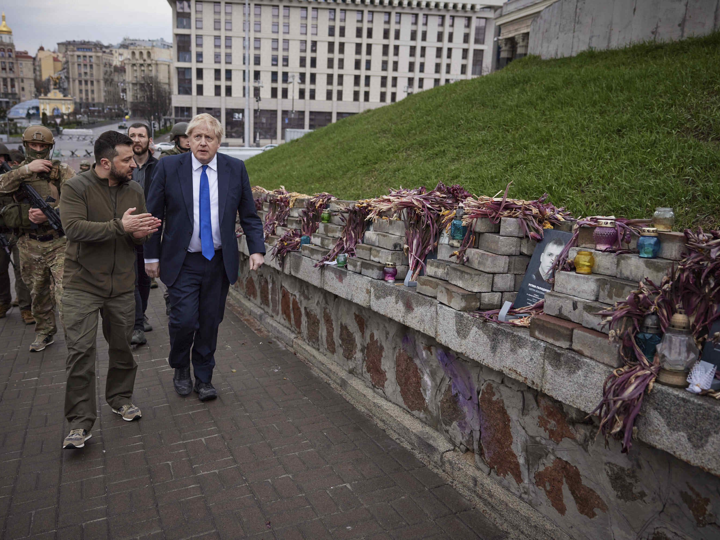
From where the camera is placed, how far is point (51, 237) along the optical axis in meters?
6.16

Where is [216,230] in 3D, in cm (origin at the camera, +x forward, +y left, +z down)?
(468, 119, -33)

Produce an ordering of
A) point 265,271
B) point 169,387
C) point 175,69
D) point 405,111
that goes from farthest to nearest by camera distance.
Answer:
point 175,69, point 405,111, point 265,271, point 169,387

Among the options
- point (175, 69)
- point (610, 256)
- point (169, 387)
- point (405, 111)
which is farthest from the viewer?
point (175, 69)

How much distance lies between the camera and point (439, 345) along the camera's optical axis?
388cm

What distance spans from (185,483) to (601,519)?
2.46 metres

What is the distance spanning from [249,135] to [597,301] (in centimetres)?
6556

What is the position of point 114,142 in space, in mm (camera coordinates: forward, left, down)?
(4166, 1801, -937)

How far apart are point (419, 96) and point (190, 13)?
243 ft

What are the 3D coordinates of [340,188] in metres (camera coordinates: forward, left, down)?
(8.33, 0.29, -1.22)

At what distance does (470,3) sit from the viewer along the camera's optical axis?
7871 centimetres

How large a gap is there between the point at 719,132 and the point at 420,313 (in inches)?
127

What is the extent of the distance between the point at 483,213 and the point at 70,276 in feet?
9.69

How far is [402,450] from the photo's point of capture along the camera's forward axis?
4037mm

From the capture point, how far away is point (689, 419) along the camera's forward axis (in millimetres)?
2194

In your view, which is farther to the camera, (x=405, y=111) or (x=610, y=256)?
(x=405, y=111)

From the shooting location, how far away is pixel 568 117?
22.2ft

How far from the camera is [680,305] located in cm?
243

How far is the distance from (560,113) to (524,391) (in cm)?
493

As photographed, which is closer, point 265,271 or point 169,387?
point 169,387

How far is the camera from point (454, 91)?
11.5 metres

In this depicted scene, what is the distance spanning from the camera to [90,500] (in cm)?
341

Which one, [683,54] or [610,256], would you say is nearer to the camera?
[610,256]
